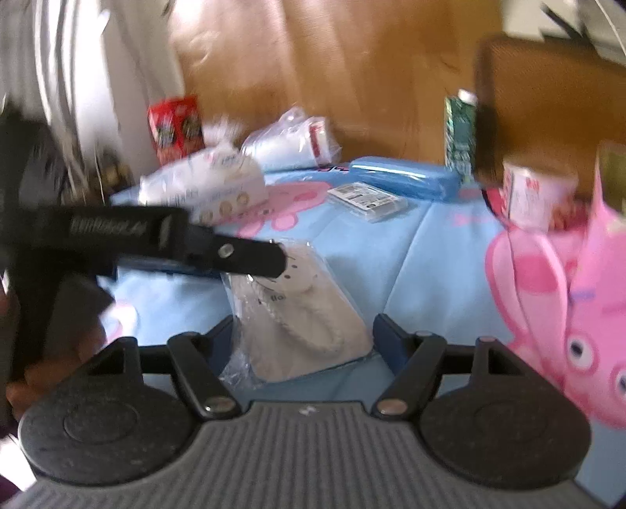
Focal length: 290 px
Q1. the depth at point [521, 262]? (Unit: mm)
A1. 178 millimetres

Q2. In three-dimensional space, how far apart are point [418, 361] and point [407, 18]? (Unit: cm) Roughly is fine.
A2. 54 centimetres

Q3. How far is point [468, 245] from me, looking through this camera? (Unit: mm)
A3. 217 millimetres

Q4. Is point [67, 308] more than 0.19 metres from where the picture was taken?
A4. No

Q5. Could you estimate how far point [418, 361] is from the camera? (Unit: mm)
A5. 73 millimetres

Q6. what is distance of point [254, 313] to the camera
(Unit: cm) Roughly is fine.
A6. 15 centimetres

